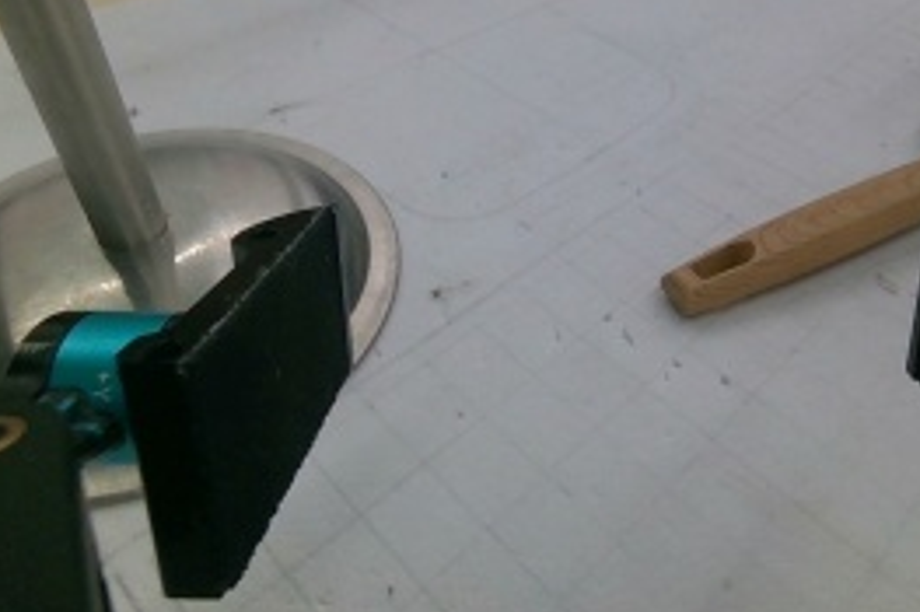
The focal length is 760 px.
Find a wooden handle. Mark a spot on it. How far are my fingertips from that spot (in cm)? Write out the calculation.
Where the fingertips would meet: pixel (621, 264), depth ≈ 11.4 cm
Wooden handle: pixel (883, 204), depth ≈ 25.3 cm
Ahead = object depth − fingertip depth = 25.3 − 11.4 = 13.9 cm
Right of the fingertips ≈ 10.0 cm
Down from the fingertips ≈ -1.1 cm
Straight-line distance = √(ahead² + right² + down²) = √(13.9² + 10.0² + (-1.1)²) = 17.2 cm
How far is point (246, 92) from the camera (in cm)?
31.0
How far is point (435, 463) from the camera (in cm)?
19.3
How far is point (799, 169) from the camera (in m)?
0.297
